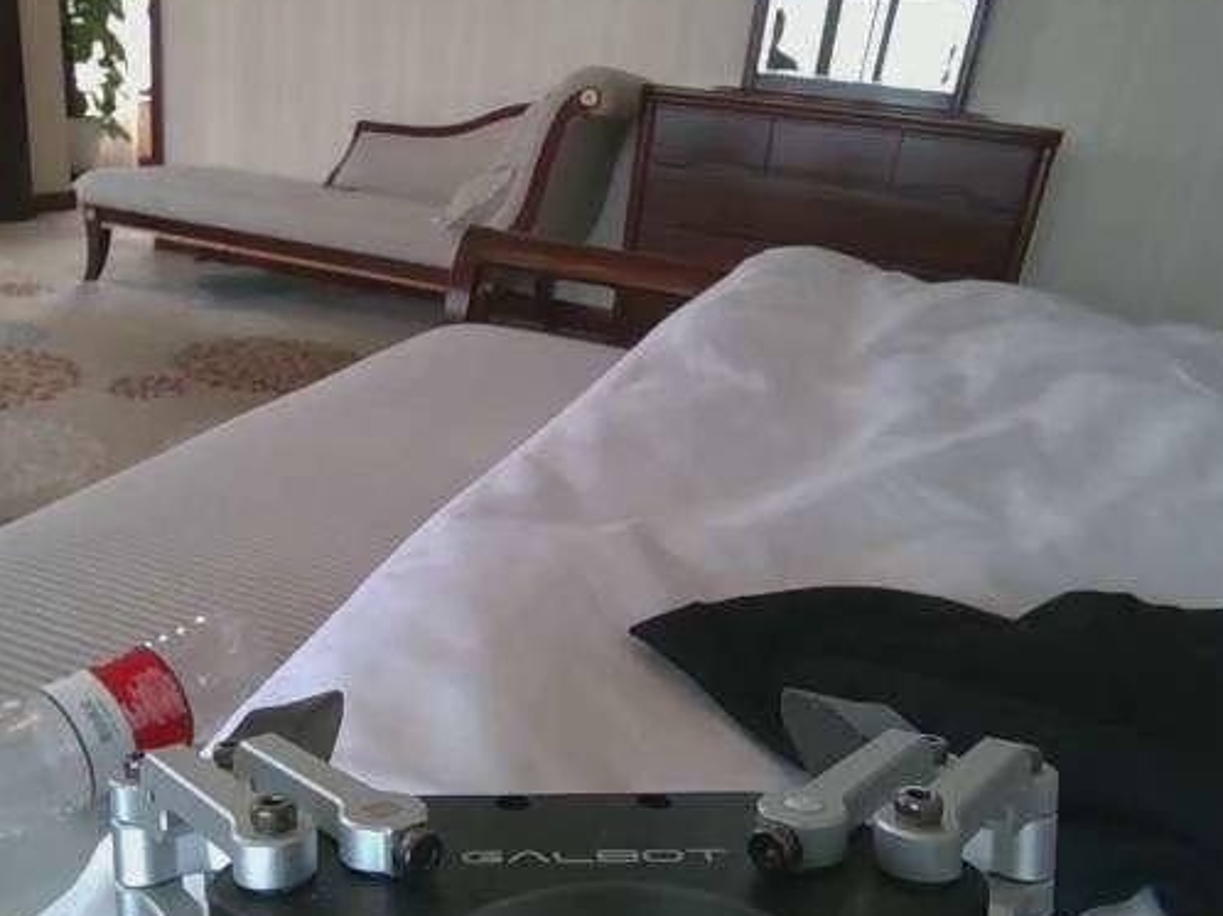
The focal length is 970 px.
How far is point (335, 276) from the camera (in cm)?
329.1
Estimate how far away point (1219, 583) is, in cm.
48.5
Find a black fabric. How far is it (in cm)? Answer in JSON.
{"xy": [1160, 708], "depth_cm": 33.5}
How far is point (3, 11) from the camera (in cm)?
408.9
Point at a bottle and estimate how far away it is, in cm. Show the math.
Position in the image: (42, 757)
Edge pixels: (33, 692), (84, 807)
Span in the image = sqrt((84 - 33)**2 + (807 - 692)**2) = 126 px
Physical span ~ 6.1 cm
Depth = focal length * physical span / span in the image = 970 * 6.1 / 126 = 47.0 cm
